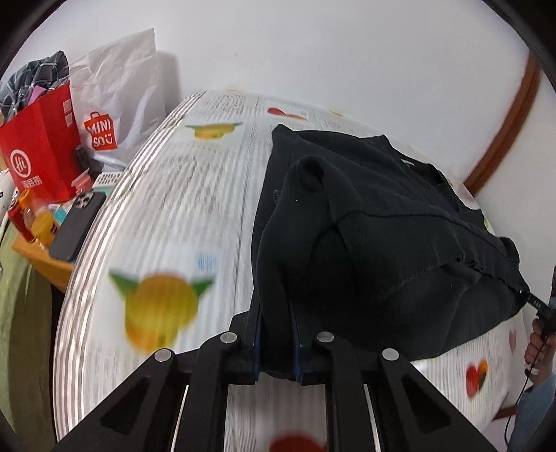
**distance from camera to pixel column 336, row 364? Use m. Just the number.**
0.060

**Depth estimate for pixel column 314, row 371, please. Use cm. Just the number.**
6.3

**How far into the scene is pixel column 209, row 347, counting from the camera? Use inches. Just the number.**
2.7

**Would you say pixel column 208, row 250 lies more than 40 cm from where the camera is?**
No.

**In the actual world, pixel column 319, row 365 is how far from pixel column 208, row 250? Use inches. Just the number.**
4.7

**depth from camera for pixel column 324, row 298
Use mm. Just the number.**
139

